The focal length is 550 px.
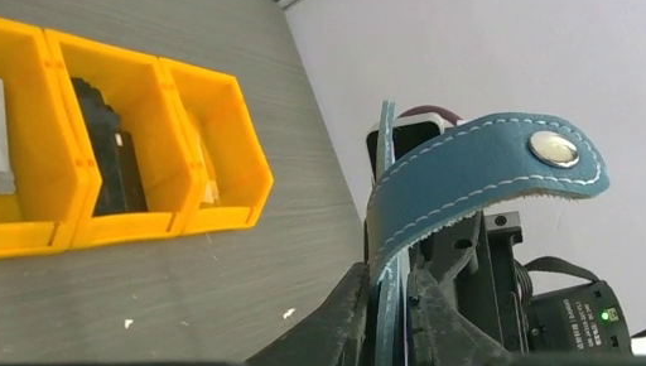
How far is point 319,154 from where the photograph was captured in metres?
0.951

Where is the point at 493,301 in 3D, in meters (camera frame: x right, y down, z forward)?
(0.075, 0.051, 0.228)

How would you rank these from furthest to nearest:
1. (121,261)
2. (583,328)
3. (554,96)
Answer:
(554,96) > (121,261) > (583,328)

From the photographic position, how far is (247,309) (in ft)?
2.136

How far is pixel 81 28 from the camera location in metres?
0.633

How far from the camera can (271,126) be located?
862 mm

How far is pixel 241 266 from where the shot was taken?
67.5cm

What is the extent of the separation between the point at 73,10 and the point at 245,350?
41.3 cm

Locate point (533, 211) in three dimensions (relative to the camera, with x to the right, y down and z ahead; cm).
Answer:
(33.6, 4.5, 83.4)

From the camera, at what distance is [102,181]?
1.689 feet

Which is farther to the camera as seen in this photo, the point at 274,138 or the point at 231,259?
the point at 274,138

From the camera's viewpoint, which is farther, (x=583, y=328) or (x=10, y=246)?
(x=10, y=246)

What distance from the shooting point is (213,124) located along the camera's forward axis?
69.0 centimetres

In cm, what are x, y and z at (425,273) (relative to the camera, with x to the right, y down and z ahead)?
(2.6, 2.2, 13.2)

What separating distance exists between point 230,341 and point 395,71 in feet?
1.837

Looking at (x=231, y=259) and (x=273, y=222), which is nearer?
(x=231, y=259)

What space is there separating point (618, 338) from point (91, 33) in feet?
1.978

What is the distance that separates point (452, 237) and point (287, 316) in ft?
1.659

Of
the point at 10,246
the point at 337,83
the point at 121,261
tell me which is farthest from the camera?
the point at 337,83

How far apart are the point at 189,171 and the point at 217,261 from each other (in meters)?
0.139

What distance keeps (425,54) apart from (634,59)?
0.333m

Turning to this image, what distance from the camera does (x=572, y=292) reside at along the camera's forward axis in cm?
29.5

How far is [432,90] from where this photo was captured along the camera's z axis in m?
0.926
